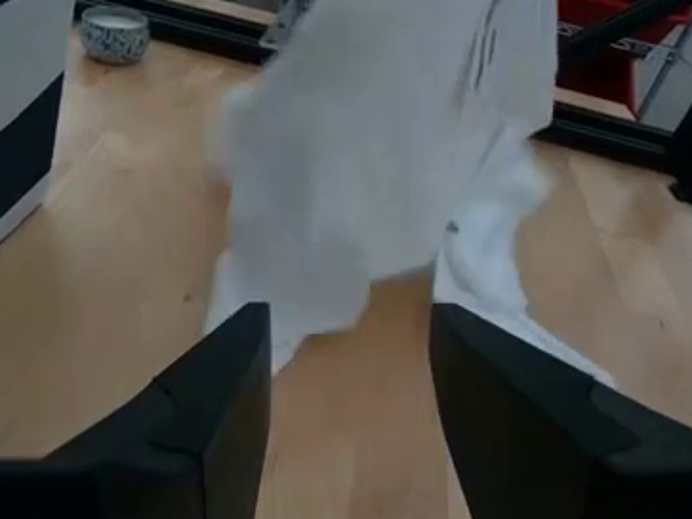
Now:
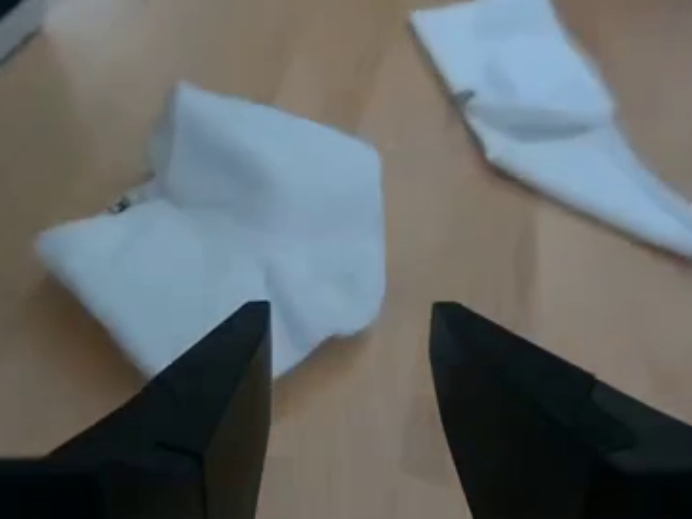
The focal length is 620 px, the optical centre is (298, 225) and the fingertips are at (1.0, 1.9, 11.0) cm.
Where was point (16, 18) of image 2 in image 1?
[27, 197]
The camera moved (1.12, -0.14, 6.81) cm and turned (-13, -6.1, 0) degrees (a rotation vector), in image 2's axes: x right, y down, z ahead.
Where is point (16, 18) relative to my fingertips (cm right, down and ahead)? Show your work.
In image 1: (27, 197)
Lens distortion: small
With the camera's turn undone = (27, 197) rotated by (13, 6.1, 0) degrees = (94, 56)
Shift in x = 94 - 16 = 78 px
Pixels from centre = 94 - 298 = -204 px
Depth = (focal length * move right - pixels from centre * move ahead) / shift = (620 * 1.12 - (-204) * 6.81) / 78 = (694.4 - (-1389.24)) / 78 = 2083.64 / 78 = 26.7 cm
Right of the camera = (x - centre x) * depth / focal length = (16 - 298) * 26.7 / 620 = -12.1 cm
Down from the camera = (y - centre y) * depth / focal length = (18 - 225) * 26.7 / 620 = -8.9 cm
Offset = (right, down, depth) - fingertips = (-12.1, -8.9, 26.7) - (1.0, 1.9, 11.0) = (-13.1, -10.8, 15.7) cm
Between the fingers? no
